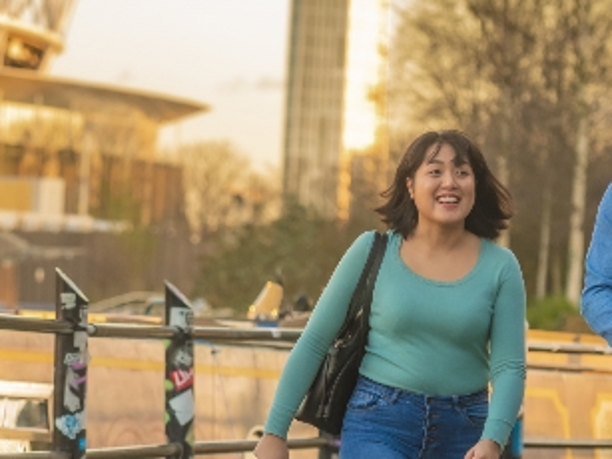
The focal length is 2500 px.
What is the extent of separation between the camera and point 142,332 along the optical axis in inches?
394

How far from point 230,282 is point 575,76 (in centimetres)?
1972

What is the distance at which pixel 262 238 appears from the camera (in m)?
71.0

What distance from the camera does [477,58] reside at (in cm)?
5277

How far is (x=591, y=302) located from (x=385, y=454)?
2.22ft

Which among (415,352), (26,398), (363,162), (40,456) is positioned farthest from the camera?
(363,162)

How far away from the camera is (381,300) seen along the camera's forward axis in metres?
6.73

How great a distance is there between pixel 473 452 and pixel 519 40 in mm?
46646

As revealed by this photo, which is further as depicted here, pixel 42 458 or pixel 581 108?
pixel 581 108

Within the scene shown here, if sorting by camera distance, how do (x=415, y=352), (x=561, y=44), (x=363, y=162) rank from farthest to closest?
(x=363, y=162)
(x=561, y=44)
(x=415, y=352)

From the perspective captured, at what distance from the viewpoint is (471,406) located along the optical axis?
22.3ft

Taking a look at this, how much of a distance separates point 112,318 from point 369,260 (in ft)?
46.7

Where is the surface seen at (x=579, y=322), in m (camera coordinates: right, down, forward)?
(3.78, 1.28, 34.77)

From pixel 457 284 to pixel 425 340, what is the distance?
173mm

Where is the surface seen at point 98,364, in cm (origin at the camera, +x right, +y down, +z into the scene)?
(-183, 119, 2209)

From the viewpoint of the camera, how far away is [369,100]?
184 feet

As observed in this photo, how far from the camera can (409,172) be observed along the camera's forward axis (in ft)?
22.5

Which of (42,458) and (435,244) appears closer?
(435,244)

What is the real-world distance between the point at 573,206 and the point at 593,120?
2.17 metres

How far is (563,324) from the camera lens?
41816 mm

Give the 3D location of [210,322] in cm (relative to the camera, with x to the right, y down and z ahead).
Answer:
(-90, 87, 2346)

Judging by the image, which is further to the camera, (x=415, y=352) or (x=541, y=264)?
(x=541, y=264)

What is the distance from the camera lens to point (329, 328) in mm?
6800
